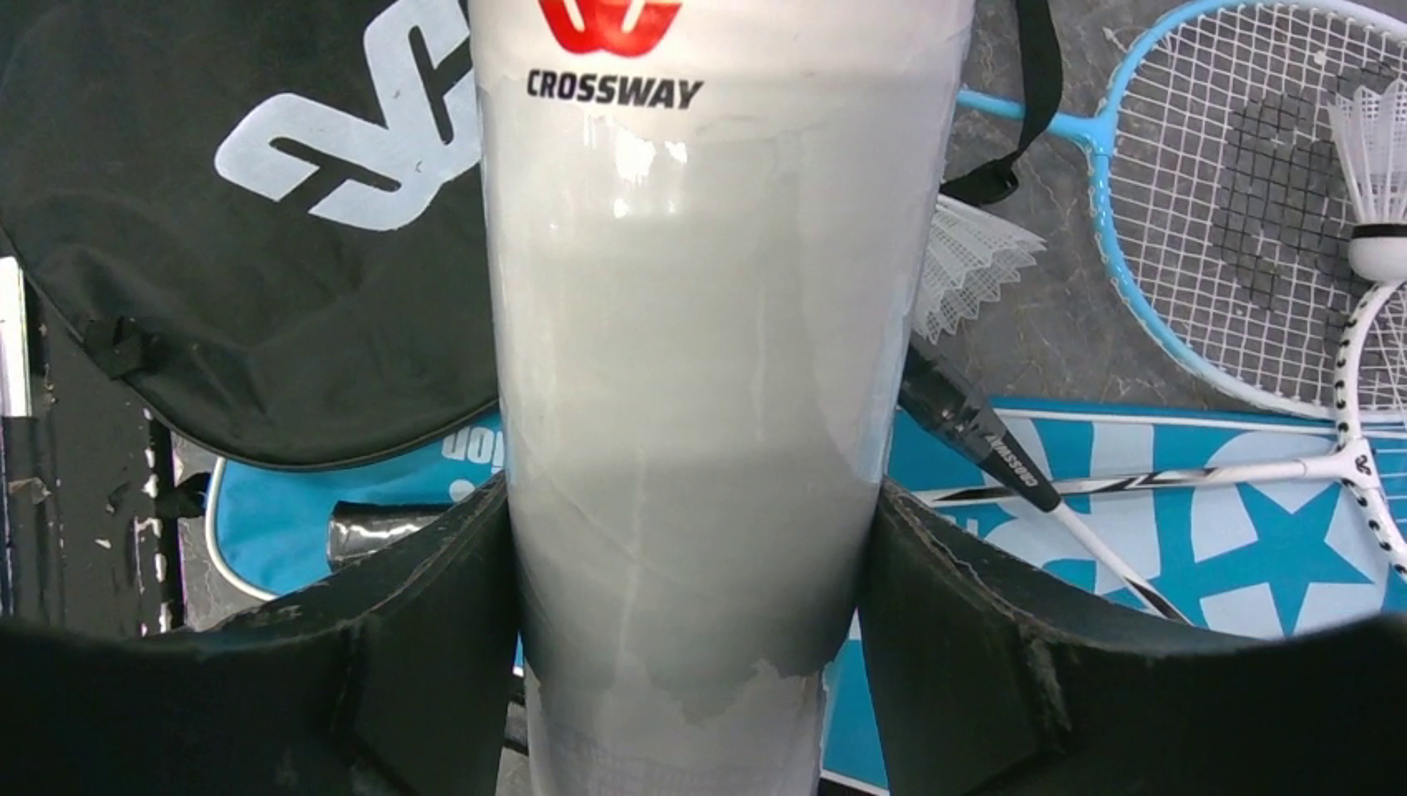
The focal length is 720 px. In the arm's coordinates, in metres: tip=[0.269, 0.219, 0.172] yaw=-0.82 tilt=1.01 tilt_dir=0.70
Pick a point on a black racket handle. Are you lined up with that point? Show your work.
Black racket handle: pixel (944, 402)
Going straight down, the gripper lands at: (692, 481)
Error right in the picture ~ 0.102 m
Error up in the picture ~ 0.030 m
Picture right, in the arm's axes = (cos(yaw), sin(yaw)) = (cos(-0.82), sin(-0.82)) = (0.682, -0.731)
Picture up, in the arm's axes = (-sin(yaw), cos(yaw)) = (0.731, 0.682)
Move = error right * picture right + error up * picture up = 0.102 * (0.682, -0.731) + 0.030 * (0.731, 0.682) = (0.091, -0.054) m
Target = tip + move = (0.269, 0.219) + (0.091, -0.054) = (0.360, 0.165) m
Distance to move = sqrt(0.091**2 + (-0.054)**2) = 0.106 m
Lined up (within 0.02 m)? 0.106 >= 0.02, so no
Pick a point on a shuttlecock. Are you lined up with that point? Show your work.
Shuttlecock: pixel (984, 247)
Going straight down, the gripper lands at: (692, 481)
Error right in the picture ~ 0.119 m
Error up in the picture ~ 0.089 m
Picture right, in the arm's axes = (cos(yaw), sin(yaw)) = (cos(-0.82), sin(-0.82)) = (0.682, -0.731)
Picture up, in the arm's axes = (-sin(yaw), cos(yaw)) = (0.731, 0.682)
Move = error right * picture right + error up * picture up = 0.119 * (0.682, -0.731) + 0.089 * (0.731, 0.682) = (0.146, -0.026) m
Target = tip + move = (0.269, 0.219) + (0.146, -0.026) = (0.415, 0.193) m
Distance to move = sqrt(0.146**2 + (-0.026)**2) = 0.148 m
Lined up (within 0.02 m)? 0.148 >= 0.02, so no
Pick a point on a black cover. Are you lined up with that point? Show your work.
Black cover: pixel (301, 344)
Going straight down, the gripper lands at: (692, 481)
Error right in the picture ~ -0.141 m
Error up in the picture ~ 0.053 m
Picture right, in the arm's axes = (cos(yaw), sin(yaw)) = (cos(-0.82), sin(-0.82)) = (0.682, -0.731)
Picture up, in the arm's axes = (-sin(yaw), cos(yaw)) = (0.731, 0.682)
Move = error right * picture right + error up * picture up = -0.141 * (0.682, -0.731) + 0.053 * (0.731, 0.682) = (-0.057, 0.139) m
Target = tip + move = (0.269, 0.219) + (-0.057, 0.139) = (0.212, 0.358) m
Distance to move = sqrt((-0.057)**2 + 0.139**2) = 0.150 m
Lined up (within 0.02 m)? 0.150 >= 0.02, so no
